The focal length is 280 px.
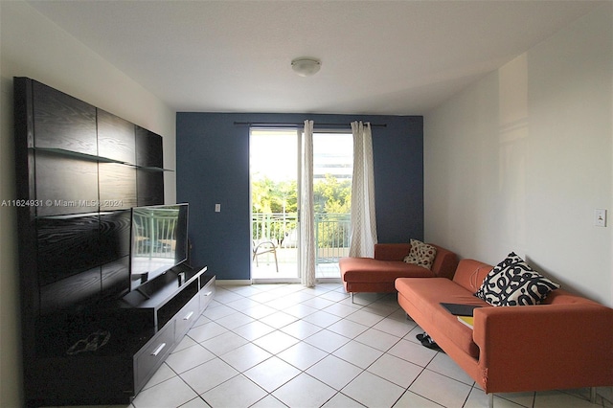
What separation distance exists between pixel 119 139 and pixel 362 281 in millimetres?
2930

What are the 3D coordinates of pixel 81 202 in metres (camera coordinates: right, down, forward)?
(-1.63, -0.01, 2.02)

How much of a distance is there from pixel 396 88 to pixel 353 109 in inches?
34.1

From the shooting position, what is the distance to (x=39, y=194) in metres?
1.68

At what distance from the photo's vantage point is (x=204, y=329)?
2793 millimetres

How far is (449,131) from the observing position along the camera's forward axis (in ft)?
11.8

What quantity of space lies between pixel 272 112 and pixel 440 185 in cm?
261

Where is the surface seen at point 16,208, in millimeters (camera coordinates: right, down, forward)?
(-1731, 26, 1663)

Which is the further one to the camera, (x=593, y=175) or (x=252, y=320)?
(x=252, y=320)

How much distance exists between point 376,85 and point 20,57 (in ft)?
9.51

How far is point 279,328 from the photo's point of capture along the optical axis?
2.81 metres

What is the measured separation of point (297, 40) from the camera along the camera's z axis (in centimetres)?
214

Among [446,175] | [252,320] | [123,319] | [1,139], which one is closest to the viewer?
[1,139]

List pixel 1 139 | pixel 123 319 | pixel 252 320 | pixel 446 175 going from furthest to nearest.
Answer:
pixel 446 175
pixel 252 320
pixel 123 319
pixel 1 139

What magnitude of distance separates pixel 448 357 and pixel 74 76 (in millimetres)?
3729

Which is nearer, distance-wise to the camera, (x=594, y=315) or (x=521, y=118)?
(x=594, y=315)

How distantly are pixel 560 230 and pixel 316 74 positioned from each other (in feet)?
8.01

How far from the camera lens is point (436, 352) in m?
2.40

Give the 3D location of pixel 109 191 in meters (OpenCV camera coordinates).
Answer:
(-1.67, -0.11, 2.36)

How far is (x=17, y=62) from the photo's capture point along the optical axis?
5.47 feet

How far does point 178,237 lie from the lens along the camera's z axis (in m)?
3.16

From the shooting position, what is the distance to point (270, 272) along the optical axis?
485 centimetres

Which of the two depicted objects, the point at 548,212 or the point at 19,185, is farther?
the point at 548,212
